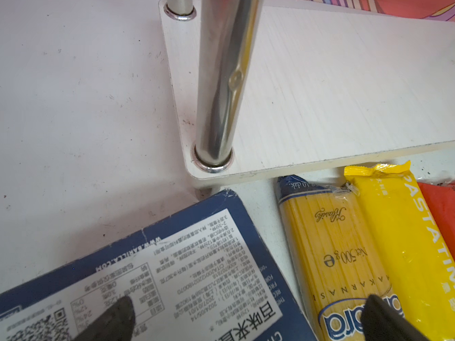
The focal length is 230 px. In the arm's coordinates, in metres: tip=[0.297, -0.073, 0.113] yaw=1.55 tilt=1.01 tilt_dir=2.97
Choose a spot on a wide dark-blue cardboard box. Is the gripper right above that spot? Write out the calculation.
Wide dark-blue cardboard box: at (165, 263)
Spot straight below the gripper: (232, 312)
Error right in the image ≈ -0.037 m
Error up in the image ≈ 0.022 m
Image right, in the arm's axes = (cos(yaw), sin(yaw)) = (cos(1.55), sin(1.55)) = (0.021, 1.000)
Image up, in the arm's axes = (-sin(yaw), cos(yaw)) = (-1.000, 0.021)
Move = error right · image right + error up · image up = -0.037 · (0.021, 1.000) + 0.022 · (-1.000, 0.021) = (-0.023, -0.037) m
Goal = tip + move = (0.297, -0.073) + (-0.023, -0.037) = (0.274, -0.110) m
Length of the move = √((-0.023)² + (-0.037)²) = 0.044 m
Lined up (within 0.02 m)? 0.044 ≥ 0.02, so no
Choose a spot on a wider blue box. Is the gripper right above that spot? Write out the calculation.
Wider blue box: at (143, 298)
Spot straight below the gripper: (232, 312)
Error right in the image ≈ -0.045 m
Error up in the image ≈ 0.006 m
Image right, in the arm's axes = (cos(yaw), sin(yaw)) = (cos(1.55), sin(1.55)) = (0.021, 1.000)
Image up, in the arm's axes = (-sin(yaw), cos(yaw)) = (-1.000, 0.021)
Move = error right · image right + error up · image up = -0.045 · (0.021, 1.000) + 0.006 · (-1.000, 0.021) = (-0.007, -0.045) m
Goal = tip + move = (0.297, -0.073) + (-0.007, -0.045) = (0.290, -0.118) m
Length of the move = √((-0.007)² + (-0.045)²) = 0.046 m
Lined up (within 0.02 m)? 0.046 ≥ 0.02, so no
